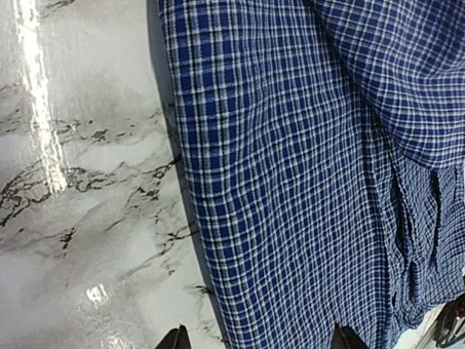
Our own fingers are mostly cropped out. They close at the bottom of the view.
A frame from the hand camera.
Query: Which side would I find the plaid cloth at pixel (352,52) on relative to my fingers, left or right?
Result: It's right for the plaid cloth at pixel (352,52).
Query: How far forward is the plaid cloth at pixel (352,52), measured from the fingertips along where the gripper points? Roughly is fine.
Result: Around 10 centimetres forward.
